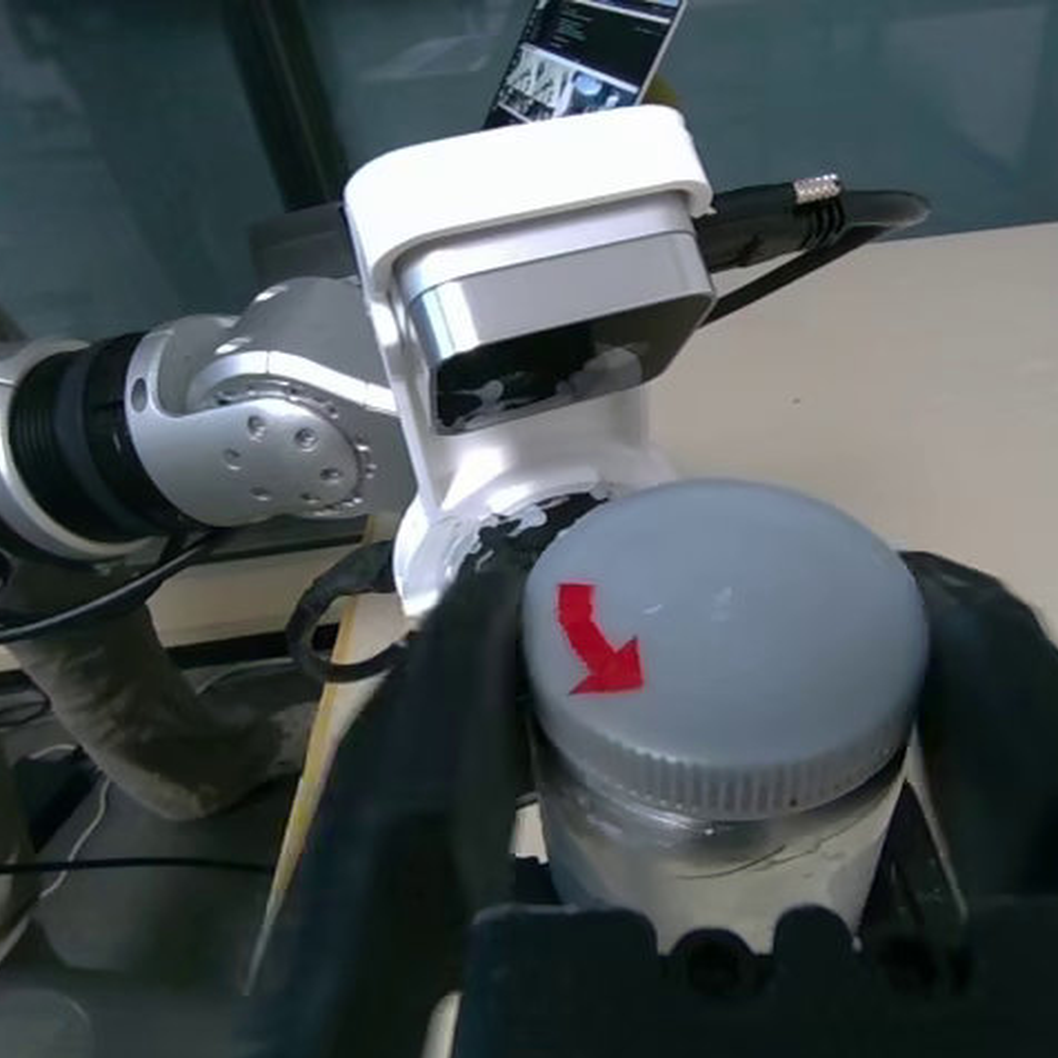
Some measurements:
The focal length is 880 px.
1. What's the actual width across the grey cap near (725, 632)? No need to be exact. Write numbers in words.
two inches
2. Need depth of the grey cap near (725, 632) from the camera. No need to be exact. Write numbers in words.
four inches
